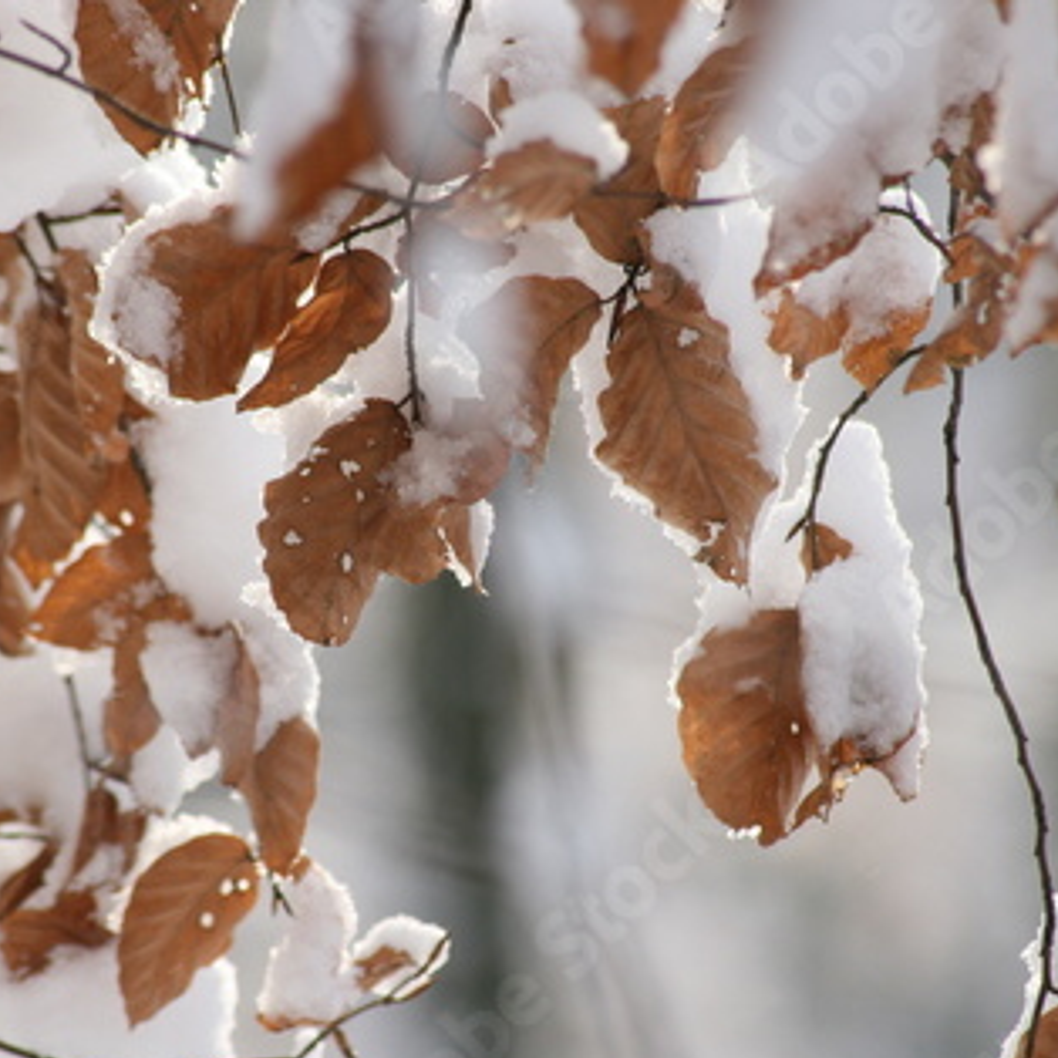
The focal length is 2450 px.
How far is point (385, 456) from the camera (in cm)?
55.3
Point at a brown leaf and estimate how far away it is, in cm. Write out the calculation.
Location: (685, 422)
Endpoints: (645, 291), (736, 581)
Apparent size = √((736 - 645)² + (581 - 291)²) = 304 px
Actual size ≈ 6.8 cm
Distance from the camera = focal length · actual size / apparent size = 2450 · 6.8 / 304 = 54.8 cm
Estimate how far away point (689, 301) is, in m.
0.544
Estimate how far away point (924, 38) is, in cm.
49.4
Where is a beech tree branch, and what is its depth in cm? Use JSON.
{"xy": [1019, 739], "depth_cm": 53.6}
